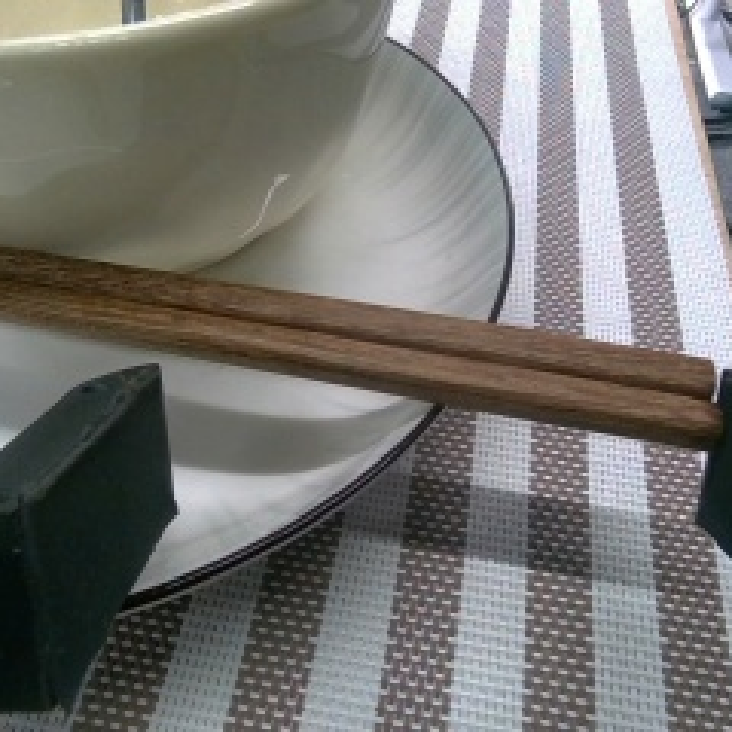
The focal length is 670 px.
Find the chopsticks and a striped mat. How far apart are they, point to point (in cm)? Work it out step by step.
Chopsticks: at (236, 327), depth ~ 9.0 cm
Striped mat: at (556, 581), depth ~ 11.6 cm
Offset across the image ~ 6.6 cm
Depth offset = 11.6 - 9.0 = 2.6 cm
Total distance = sqrt(offset across the image**2 + depth offset**2) = sqrt(6.6**2 + 2.6**2) = 7.1 cm
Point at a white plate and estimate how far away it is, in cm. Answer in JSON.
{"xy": [413, 230], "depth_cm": 15.3}
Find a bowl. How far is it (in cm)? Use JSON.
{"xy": [38, 123], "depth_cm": 8.8}
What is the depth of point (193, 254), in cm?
12.5
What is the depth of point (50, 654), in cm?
6.3
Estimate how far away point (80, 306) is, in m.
0.097
